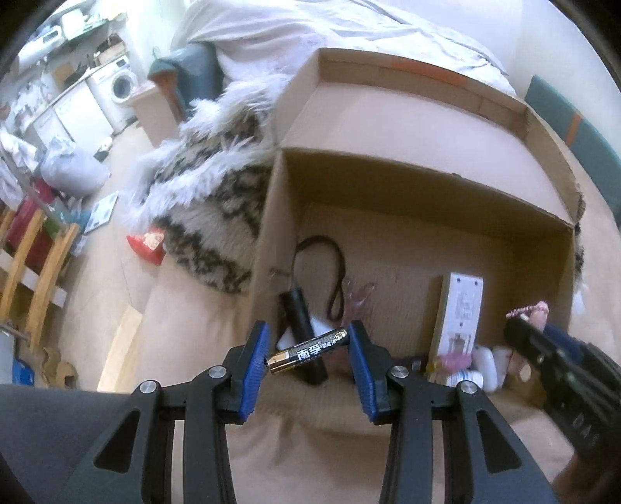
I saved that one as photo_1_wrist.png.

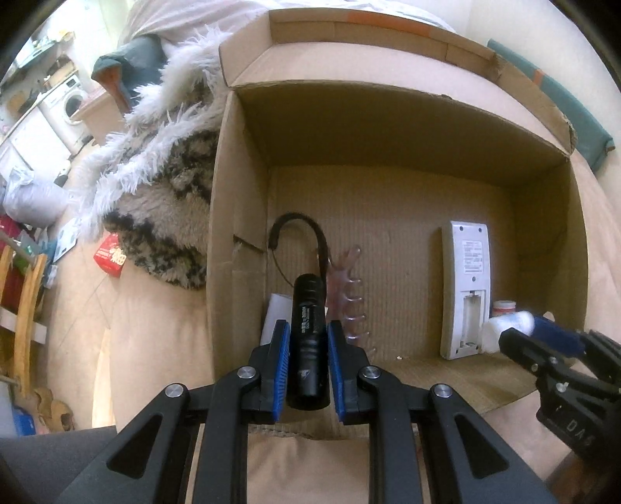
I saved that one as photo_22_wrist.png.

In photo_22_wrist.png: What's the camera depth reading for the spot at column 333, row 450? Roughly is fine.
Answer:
Depth: 15 centimeters.
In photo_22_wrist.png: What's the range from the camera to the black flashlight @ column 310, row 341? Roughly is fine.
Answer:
Its depth is about 10 centimeters.
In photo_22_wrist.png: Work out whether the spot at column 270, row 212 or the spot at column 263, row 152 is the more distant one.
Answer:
The spot at column 270, row 212.
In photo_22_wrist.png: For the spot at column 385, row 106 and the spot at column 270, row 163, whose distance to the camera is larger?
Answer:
The spot at column 270, row 163 is further.
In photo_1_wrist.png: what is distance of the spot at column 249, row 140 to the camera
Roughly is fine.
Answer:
Estimated at 21 centimeters.
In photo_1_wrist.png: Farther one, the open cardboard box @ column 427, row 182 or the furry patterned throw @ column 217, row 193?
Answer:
The furry patterned throw is the more distant one.
